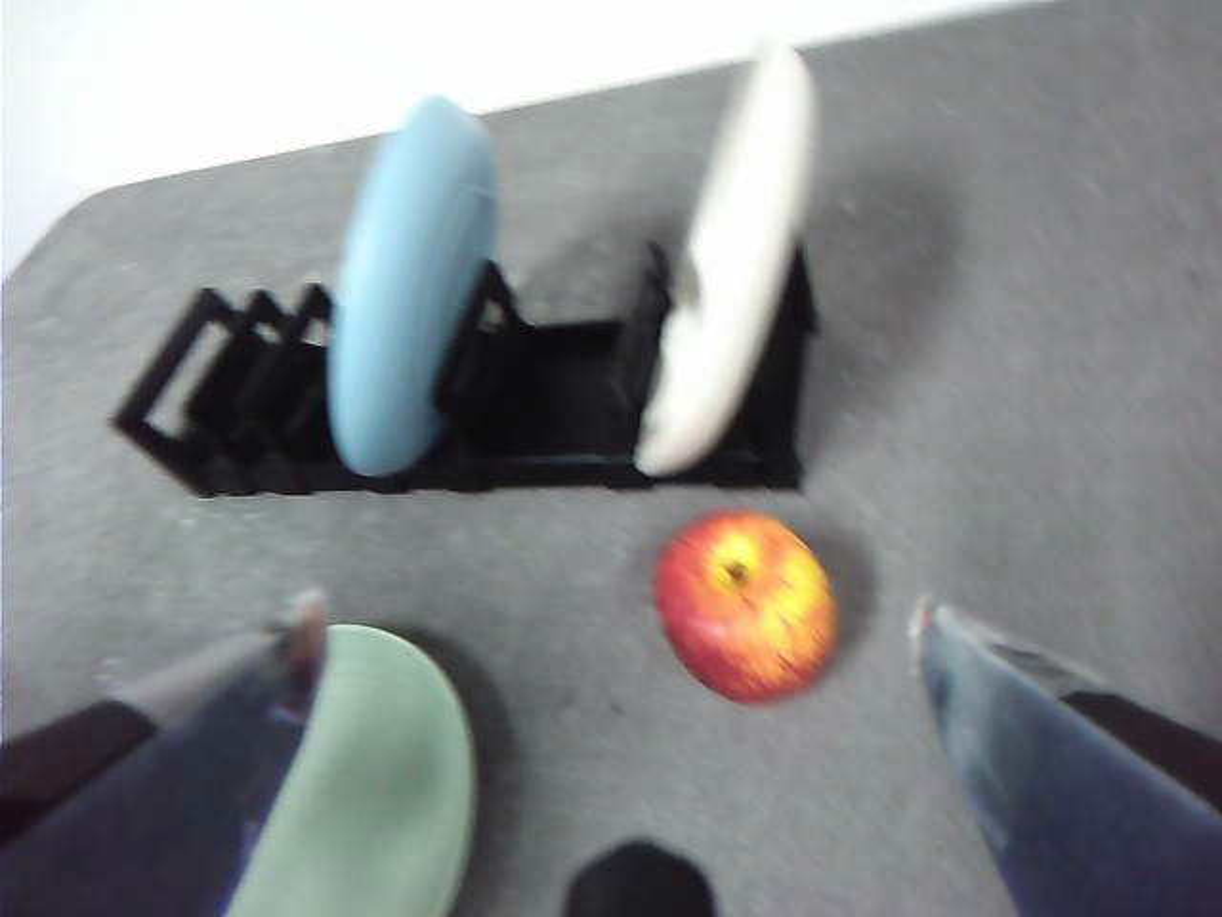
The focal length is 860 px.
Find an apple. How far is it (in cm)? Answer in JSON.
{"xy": [745, 600], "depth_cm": 32.5}
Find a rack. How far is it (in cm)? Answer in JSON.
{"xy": [535, 413], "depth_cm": 50.9}
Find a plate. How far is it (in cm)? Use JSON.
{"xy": [373, 786], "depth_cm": 40.0}
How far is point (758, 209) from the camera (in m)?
0.298
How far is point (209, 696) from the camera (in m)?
0.097
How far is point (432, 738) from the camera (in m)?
0.405
